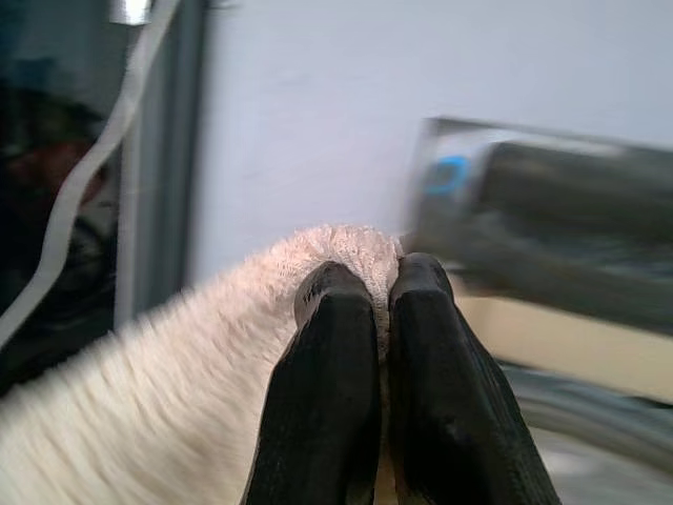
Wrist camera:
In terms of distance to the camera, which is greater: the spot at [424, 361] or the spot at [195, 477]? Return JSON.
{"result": "spot at [195, 477]"}
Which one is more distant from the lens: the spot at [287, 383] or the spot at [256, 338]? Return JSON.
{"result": "spot at [256, 338]"}
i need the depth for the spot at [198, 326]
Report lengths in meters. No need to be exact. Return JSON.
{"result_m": 0.11}
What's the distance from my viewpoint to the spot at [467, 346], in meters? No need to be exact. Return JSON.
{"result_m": 0.06}
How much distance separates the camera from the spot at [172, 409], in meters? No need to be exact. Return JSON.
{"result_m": 0.11}
